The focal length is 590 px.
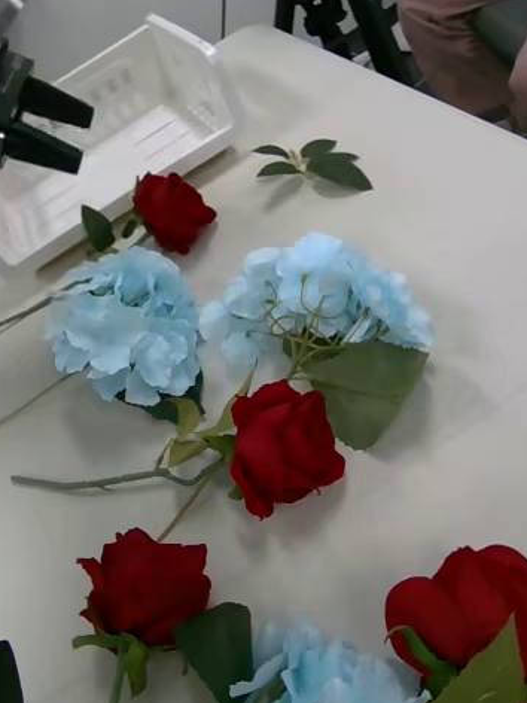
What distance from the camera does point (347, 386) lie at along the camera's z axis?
1.462 feet

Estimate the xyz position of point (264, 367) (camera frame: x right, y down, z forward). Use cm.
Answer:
(0.1, 1.4, 50.3)

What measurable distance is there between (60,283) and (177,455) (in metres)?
0.378

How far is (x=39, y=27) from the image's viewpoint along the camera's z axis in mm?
2032

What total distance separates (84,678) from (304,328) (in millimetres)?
299

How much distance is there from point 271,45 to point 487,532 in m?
0.848

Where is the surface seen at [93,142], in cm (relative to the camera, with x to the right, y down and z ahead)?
(-26.2, -32.1, 90.4)

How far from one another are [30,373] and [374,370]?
379 millimetres

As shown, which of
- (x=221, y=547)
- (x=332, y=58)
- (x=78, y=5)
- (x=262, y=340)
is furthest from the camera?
(x=78, y=5)

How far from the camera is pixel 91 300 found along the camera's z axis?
19.19 inches

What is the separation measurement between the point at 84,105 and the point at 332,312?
1.125ft

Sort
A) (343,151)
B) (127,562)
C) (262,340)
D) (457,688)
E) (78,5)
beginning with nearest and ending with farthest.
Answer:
(457,688), (127,562), (262,340), (343,151), (78,5)

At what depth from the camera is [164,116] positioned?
890mm

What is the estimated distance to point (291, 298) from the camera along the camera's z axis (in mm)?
449

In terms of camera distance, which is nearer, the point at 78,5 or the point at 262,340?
the point at 262,340

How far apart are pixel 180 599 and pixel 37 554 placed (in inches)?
7.10

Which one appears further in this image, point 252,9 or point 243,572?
point 252,9

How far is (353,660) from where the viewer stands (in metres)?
0.274

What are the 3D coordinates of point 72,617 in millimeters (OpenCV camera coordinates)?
(-139, 193, 416)

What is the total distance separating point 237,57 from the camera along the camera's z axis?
0.961 m

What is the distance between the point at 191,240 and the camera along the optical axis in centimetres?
65.0

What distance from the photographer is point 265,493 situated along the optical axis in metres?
0.390

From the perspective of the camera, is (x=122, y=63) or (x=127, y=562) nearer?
(x=127, y=562)
